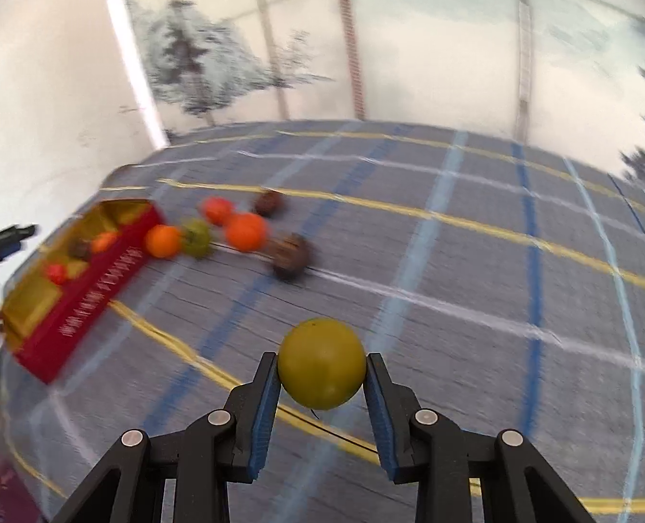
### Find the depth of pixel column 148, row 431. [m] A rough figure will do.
0.15 m

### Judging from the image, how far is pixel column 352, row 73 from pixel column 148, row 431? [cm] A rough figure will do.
98 cm

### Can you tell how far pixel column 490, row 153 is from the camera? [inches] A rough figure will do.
15 in

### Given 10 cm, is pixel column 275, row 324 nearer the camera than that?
no

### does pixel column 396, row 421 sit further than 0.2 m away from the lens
no

